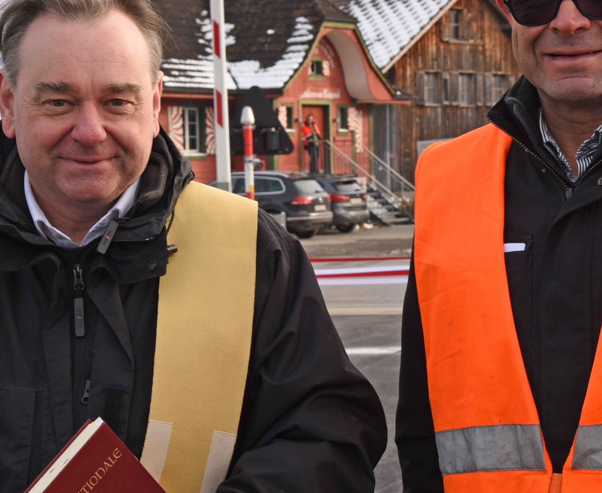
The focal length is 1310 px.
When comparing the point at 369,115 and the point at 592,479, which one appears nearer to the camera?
the point at 592,479

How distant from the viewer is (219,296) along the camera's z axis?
2.58 m

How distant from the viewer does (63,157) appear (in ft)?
8.54

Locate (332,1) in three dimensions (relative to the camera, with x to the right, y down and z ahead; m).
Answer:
(1.32, -10.03, 54.19)

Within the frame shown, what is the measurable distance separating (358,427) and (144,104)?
0.77 metres

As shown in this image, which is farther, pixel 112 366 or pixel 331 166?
pixel 331 166

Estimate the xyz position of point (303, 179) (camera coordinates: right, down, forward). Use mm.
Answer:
(86, -1848, 36521)

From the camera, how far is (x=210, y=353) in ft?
8.31

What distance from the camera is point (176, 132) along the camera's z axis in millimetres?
41232

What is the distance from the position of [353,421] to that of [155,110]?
29.5 inches

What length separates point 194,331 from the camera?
254cm

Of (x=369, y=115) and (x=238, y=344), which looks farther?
(x=369, y=115)

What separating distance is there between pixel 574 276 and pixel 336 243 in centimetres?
2987

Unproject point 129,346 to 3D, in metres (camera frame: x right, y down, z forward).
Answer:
(-0.32, 0.19, 2.51)

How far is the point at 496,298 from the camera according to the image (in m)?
2.40

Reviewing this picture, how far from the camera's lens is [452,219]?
255 centimetres

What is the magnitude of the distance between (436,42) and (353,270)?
133ft

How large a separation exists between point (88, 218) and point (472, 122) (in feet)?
170

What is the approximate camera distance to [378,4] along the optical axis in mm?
53923

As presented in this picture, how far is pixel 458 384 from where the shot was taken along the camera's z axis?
2460mm

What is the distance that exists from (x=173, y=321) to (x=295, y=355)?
25cm
